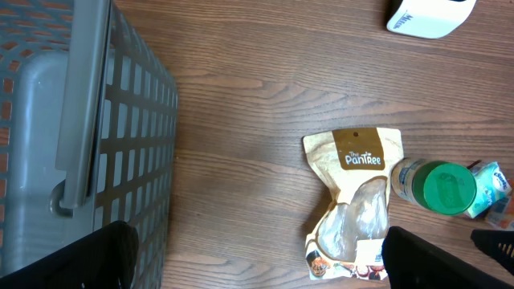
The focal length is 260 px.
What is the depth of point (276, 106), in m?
0.405
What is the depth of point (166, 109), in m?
0.318
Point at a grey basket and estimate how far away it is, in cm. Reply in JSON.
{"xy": [90, 99], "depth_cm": 13.1}
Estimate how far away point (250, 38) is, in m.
0.403
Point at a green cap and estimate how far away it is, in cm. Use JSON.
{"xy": [445, 183], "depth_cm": 32.1}
